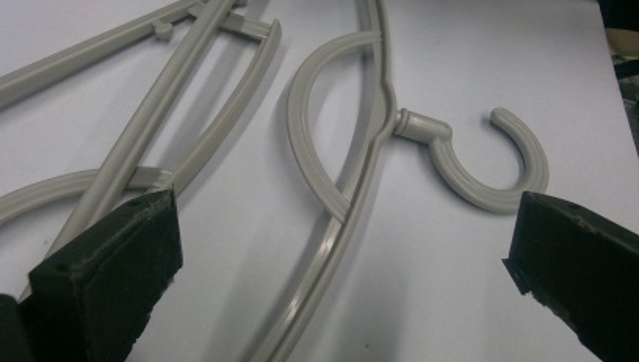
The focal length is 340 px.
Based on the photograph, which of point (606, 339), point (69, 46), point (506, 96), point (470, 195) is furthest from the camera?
point (506, 96)

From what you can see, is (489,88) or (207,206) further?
(489,88)

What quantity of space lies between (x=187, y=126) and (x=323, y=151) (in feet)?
0.222

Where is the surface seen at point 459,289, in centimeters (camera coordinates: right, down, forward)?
(5.8, 4.5, 14.2)

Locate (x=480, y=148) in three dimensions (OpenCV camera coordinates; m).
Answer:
(0.085, -0.018, 0.182)

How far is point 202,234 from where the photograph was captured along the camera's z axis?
0.139 meters

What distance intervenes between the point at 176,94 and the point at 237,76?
34 millimetres

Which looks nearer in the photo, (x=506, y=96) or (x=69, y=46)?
(x=69, y=46)

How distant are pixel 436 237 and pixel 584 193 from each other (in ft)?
0.295

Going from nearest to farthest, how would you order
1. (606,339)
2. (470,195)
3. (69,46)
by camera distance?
(606,339) < (470,195) < (69,46)

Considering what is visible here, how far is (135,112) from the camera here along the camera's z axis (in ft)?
0.533

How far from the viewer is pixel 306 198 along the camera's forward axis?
153 millimetres

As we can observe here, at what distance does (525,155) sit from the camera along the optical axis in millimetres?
179

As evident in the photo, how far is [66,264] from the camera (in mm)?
55

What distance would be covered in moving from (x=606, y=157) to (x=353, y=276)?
0.163 m

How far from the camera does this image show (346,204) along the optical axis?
15.2 centimetres

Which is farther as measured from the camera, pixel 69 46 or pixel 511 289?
pixel 69 46

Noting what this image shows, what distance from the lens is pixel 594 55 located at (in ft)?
0.771

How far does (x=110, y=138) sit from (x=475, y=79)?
0.204m

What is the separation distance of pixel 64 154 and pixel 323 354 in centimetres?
13.9

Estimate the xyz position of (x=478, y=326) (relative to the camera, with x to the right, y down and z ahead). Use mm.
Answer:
(63, 58, 135)

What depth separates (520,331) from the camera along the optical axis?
13.7 centimetres

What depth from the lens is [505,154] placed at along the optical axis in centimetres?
18.2
